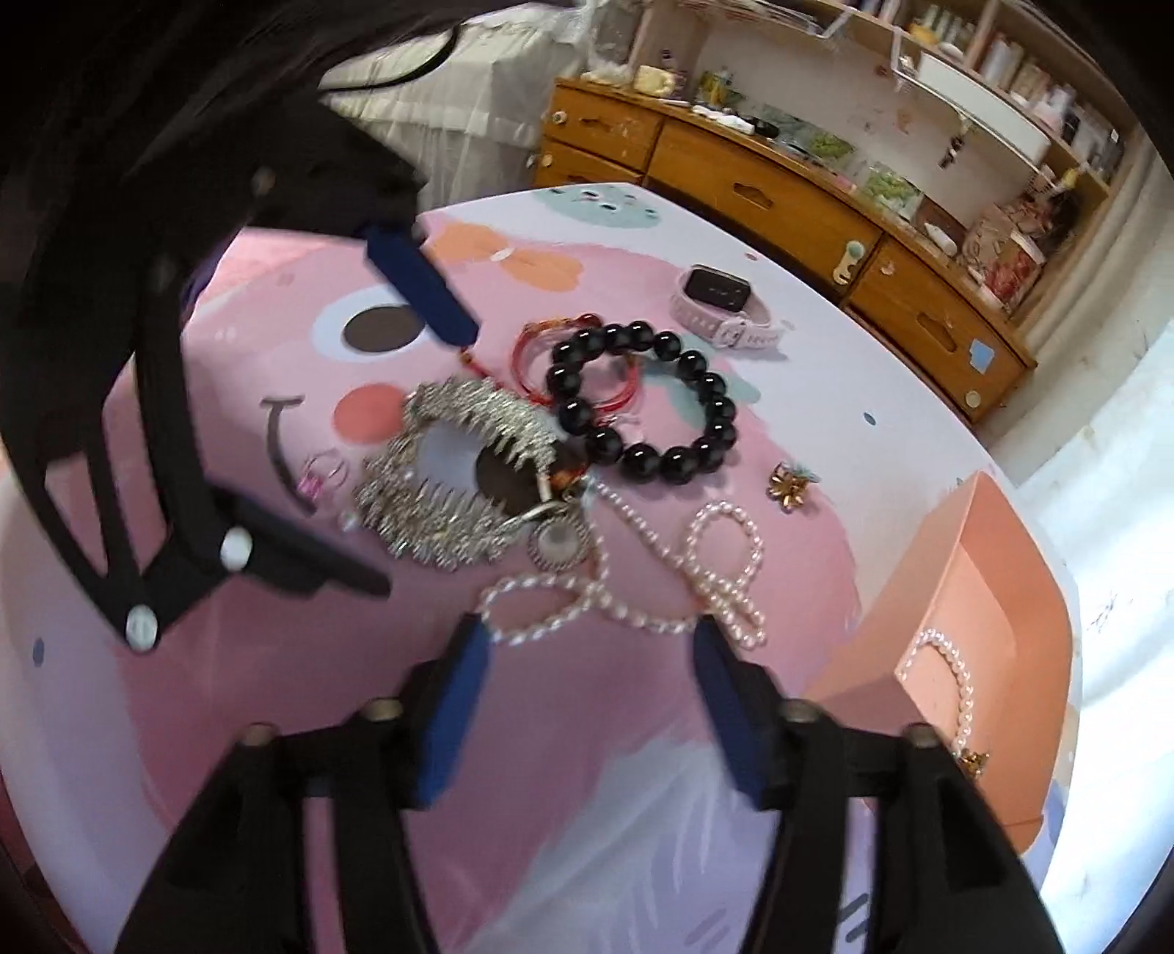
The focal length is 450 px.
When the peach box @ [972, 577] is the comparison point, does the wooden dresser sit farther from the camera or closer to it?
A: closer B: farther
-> B: farther
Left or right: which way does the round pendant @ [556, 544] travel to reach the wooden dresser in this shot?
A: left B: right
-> B: right
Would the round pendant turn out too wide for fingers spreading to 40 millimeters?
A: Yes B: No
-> B: No
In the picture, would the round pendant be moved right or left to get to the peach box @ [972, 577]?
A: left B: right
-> B: right
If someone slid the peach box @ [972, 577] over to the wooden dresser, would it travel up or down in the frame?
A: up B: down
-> A: up
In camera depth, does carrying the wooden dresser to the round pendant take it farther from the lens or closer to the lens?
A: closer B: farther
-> A: closer
